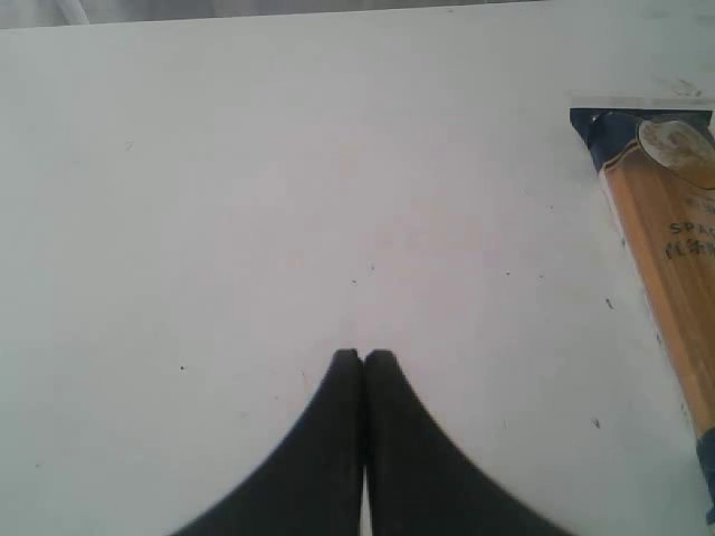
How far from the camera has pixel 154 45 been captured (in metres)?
0.634

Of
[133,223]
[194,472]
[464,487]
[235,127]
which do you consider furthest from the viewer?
[235,127]

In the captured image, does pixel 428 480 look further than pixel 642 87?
No

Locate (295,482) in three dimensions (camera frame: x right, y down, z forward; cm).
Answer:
(-0.8, 3.0, 7.0)

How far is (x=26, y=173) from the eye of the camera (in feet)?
1.507

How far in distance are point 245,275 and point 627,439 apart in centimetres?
23.0

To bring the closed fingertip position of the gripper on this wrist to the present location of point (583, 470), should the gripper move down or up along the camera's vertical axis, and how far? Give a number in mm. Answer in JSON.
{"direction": "down", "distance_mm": 71}

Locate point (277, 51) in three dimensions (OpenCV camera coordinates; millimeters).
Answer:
(-84, -207, 596)

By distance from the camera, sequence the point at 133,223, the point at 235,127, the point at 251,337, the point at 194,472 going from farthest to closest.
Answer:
1. the point at 235,127
2. the point at 133,223
3. the point at 251,337
4. the point at 194,472

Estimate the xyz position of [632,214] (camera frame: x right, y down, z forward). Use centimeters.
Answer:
(16.3, -1.7, 32.6)

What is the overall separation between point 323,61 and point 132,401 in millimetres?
395

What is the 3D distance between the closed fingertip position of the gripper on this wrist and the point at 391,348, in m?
0.188

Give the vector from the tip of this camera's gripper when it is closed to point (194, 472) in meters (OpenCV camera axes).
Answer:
(-0.077, 0.076, 0.141)

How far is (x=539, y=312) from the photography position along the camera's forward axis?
0.316 m

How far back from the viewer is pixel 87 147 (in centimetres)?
48.2

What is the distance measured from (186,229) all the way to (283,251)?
0.077m

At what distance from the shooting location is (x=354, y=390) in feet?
0.315

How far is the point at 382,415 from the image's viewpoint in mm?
88

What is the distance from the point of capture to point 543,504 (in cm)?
24.2

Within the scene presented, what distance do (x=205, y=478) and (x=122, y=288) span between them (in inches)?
5.82

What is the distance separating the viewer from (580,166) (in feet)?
1.333

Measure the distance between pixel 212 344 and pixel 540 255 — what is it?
0.678 feet

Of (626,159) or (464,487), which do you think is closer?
(464,487)

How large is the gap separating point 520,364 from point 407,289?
0.257 feet

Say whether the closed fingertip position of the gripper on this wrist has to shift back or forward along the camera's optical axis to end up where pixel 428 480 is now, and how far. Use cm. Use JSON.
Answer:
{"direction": "back", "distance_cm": 4.9}

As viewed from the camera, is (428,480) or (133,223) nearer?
(428,480)

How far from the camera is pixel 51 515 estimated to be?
249mm
